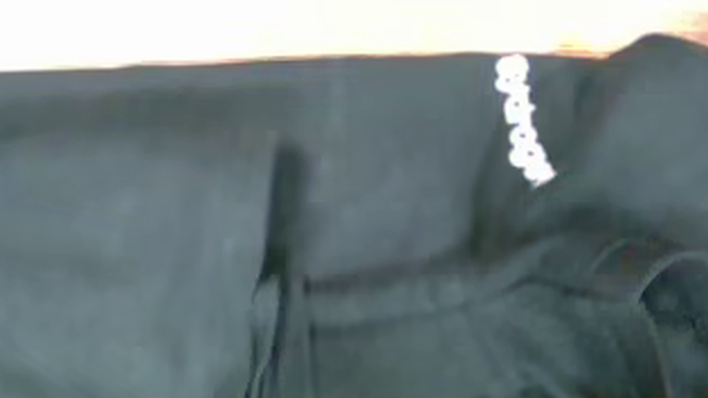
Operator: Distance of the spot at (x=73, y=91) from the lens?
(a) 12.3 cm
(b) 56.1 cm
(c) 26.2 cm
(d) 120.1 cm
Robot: (c)
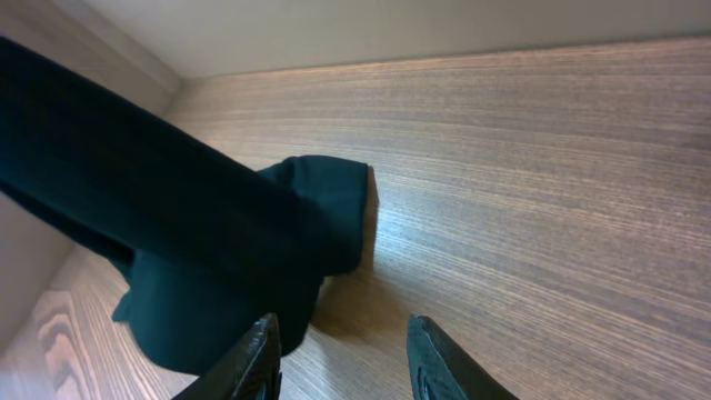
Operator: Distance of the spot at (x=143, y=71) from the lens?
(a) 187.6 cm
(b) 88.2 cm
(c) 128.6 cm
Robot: (b)
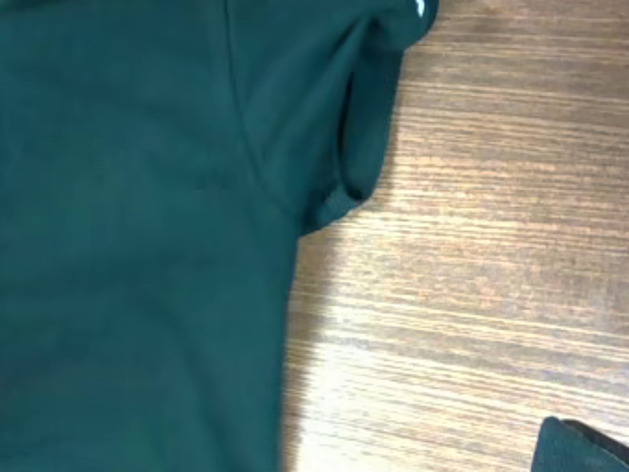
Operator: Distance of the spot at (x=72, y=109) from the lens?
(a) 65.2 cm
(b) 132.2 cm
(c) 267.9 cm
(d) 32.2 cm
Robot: (d)
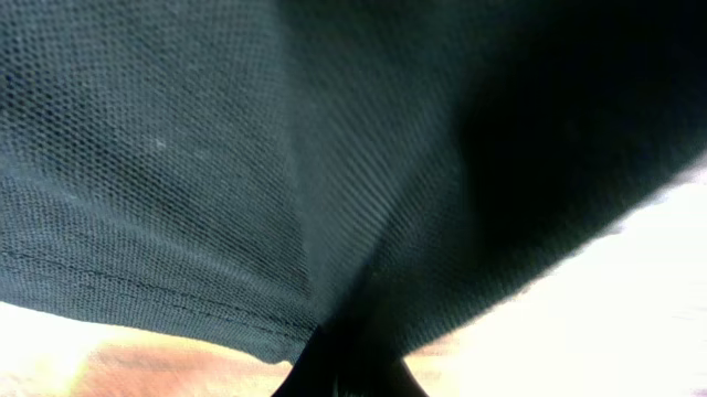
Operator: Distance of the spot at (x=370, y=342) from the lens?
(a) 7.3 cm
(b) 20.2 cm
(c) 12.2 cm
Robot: (a)
